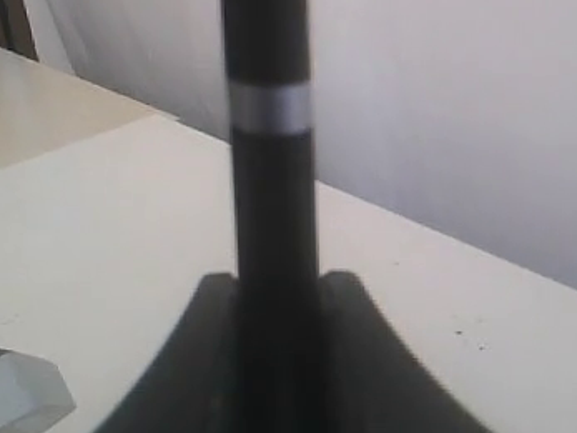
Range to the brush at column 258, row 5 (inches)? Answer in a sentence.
From the look of it, the brush at column 258, row 5 is 3.3 in from the camera.
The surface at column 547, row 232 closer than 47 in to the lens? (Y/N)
Y.
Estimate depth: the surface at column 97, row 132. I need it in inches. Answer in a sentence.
The camera is separated from the surface at column 97, row 132 by 43.9 in.
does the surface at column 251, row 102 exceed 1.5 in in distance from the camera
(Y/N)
Y.
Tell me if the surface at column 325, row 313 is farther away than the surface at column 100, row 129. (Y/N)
N.
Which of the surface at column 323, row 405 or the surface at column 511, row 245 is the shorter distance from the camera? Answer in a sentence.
Of the surface at column 511, row 245 and the surface at column 323, row 405, the one nearer the lens is the surface at column 323, row 405.
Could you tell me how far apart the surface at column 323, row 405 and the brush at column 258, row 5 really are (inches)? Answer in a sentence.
distance from the surface at column 323, row 405 to the brush at column 258, row 5 is roughly 1.9 in
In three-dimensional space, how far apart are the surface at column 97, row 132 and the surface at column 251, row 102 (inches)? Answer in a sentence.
The surface at column 97, row 132 and the surface at column 251, row 102 are 41.8 in apart.
